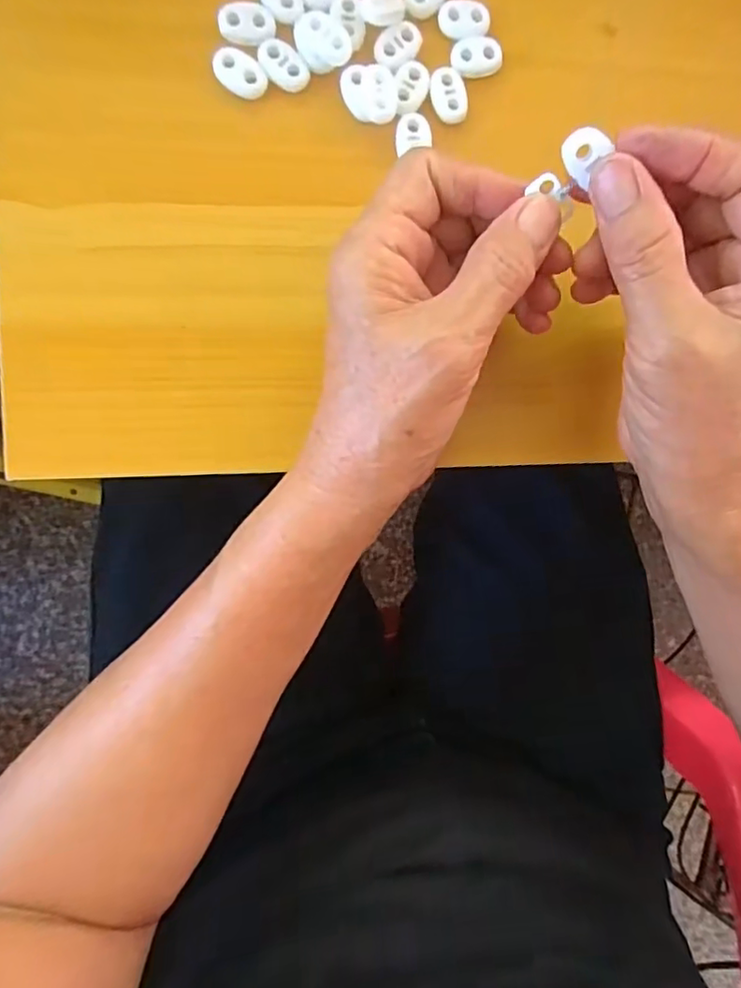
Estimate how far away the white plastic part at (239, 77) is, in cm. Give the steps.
Edge pixels: (213, 54), (265, 93)
Real size: about 2.7 cm
Apparent size = sqrt((265 - 213)^2 + (93 - 54)^2) = 65 px
Focal length: about 590 px
Depth = focal length * real size / apparent size = 590 * 2.7 / 65 = 24.5 cm
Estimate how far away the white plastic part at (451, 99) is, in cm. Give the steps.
Edge pixels: (442, 66), (454, 124)
Real size: about 2.6 cm
Apparent size = sqrt((454 - 442)^2 + (124 - 66)^2) = 59 px
Depth = focal length * real size / apparent size = 590 * 2.6 / 59 = 26.0 cm
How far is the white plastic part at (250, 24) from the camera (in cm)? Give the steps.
Edge pixels: (217, 24), (276, 24)
Real size: about 2.4 cm
Apparent size = 276 - 217 = 59 px
Depth = focal length * real size / apparent size = 590 * 2.4 / 59 = 24.0 cm
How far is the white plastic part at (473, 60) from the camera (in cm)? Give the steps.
Edge pixels: (449, 58), (502, 58)
Real size: about 2.3 cm
Apparent size = 502 - 449 = 53 px
Depth = focal length * real size / apparent size = 590 * 2.3 / 53 = 25.6 cm
